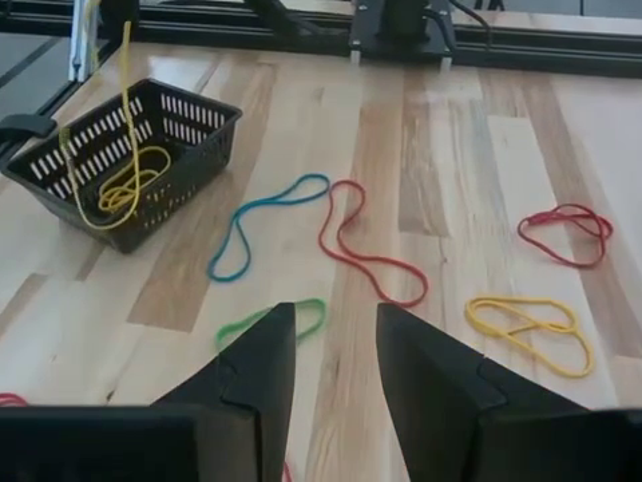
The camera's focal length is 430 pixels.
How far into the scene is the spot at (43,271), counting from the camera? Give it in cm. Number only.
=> 30.6
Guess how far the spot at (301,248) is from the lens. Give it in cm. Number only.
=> 33.1
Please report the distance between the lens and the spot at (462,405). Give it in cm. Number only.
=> 6.4
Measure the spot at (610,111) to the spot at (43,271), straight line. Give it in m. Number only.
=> 0.561
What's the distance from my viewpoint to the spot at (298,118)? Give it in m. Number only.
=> 0.448
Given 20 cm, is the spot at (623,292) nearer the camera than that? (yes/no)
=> no
